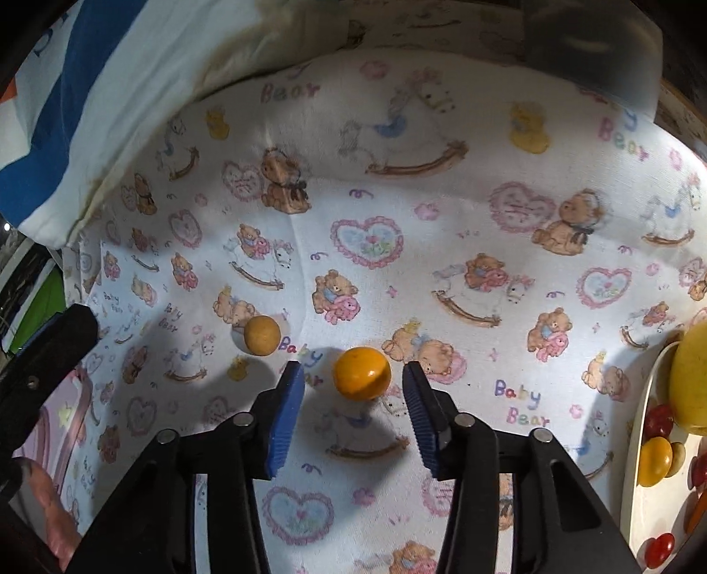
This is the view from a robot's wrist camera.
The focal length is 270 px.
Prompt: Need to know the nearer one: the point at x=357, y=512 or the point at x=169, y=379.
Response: the point at x=357, y=512

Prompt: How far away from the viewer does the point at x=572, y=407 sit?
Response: 4.4 inches

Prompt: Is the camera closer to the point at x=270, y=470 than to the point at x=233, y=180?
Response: yes

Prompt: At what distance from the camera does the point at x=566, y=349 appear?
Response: 5.0 inches

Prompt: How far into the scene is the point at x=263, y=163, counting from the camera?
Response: 4.4 inches

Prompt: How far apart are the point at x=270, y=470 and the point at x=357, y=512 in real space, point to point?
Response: 2.7 inches

